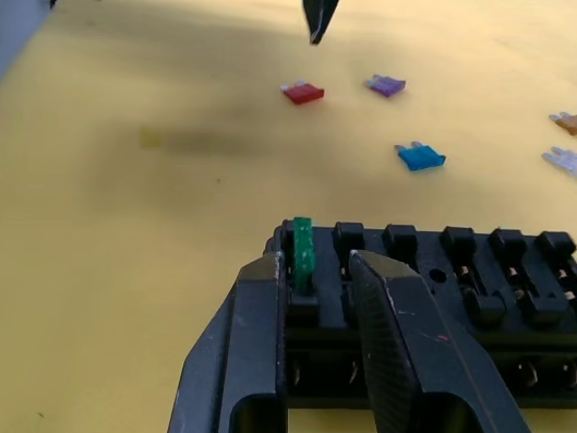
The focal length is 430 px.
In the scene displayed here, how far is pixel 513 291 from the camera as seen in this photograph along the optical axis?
0.118 metres

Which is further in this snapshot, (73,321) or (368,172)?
(368,172)

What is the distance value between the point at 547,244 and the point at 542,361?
0.033m

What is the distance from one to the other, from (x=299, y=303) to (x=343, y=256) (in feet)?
0.089

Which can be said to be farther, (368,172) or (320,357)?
(368,172)

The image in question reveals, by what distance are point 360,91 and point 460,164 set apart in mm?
72

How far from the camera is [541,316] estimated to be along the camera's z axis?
0.357ft

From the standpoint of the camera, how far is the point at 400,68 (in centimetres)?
26.6

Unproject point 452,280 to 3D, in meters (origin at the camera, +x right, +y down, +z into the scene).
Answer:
(0.046, 0.018, 0.119)

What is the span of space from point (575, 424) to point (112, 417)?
0.129 metres

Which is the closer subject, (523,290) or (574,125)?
(523,290)

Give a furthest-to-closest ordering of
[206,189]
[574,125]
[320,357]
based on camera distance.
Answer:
1. [574,125]
2. [206,189]
3. [320,357]

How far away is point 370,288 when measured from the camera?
0.085 m

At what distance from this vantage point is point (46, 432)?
3.94 inches

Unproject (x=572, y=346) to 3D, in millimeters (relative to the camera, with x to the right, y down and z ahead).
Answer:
(77, 35, 114)

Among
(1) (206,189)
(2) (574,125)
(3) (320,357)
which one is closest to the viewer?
(3) (320,357)

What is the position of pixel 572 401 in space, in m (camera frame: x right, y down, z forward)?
(0.081, 0.053, 0.120)

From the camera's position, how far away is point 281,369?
0.061m

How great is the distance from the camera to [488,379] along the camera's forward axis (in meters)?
0.061

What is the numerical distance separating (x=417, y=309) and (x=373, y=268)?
19 millimetres

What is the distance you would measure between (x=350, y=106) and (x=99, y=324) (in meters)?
0.164

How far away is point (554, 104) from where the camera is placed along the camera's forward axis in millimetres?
258

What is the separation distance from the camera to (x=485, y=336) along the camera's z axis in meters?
0.107
